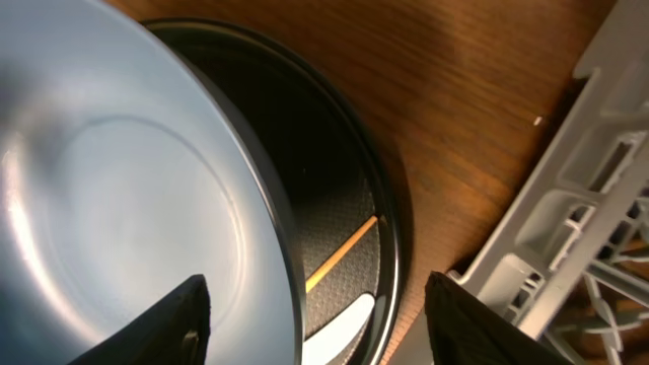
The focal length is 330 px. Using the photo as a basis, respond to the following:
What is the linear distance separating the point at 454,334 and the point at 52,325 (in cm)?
19.9

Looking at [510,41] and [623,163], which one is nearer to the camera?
[623,163]

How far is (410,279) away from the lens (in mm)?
246

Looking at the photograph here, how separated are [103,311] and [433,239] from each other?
209 mm

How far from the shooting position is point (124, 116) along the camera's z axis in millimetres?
139

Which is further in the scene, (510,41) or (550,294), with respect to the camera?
(510,41)

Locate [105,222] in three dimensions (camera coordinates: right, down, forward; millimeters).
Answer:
(-104, 20, 158)

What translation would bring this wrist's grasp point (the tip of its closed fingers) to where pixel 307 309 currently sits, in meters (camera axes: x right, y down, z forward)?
(-0.011, 0.067, 0.165)

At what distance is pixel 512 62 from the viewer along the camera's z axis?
0.22 metres

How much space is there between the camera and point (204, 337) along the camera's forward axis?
0.267ft

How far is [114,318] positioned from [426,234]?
0.658 feet

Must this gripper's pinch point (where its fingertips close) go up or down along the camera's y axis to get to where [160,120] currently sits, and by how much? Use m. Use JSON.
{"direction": "up", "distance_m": 0.059}

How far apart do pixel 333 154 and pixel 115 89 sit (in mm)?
148

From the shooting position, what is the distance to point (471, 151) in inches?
9.15

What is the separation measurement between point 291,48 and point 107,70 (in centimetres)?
15.1

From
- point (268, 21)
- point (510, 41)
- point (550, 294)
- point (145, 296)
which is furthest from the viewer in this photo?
point (268, 21)

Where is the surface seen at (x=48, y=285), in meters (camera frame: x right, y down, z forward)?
(-0.142, 0.054, 0.170)

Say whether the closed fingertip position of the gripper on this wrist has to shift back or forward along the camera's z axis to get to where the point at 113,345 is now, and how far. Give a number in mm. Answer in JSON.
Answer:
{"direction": "back", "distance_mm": 36}

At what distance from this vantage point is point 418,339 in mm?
225

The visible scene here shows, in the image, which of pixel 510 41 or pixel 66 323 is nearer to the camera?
pixel 66 323

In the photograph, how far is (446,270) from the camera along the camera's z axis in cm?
24.0

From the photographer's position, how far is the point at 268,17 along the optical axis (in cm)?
25.7

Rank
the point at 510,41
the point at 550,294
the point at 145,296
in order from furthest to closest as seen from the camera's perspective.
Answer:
the point at 510,41 → the point at 145,296 → the point at 550,294

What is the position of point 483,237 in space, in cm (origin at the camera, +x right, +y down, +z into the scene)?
(11.5, 4.1, 23.4)

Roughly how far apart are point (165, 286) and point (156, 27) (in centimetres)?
19.9

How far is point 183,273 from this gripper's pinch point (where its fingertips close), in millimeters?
88

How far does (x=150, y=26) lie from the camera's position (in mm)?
252
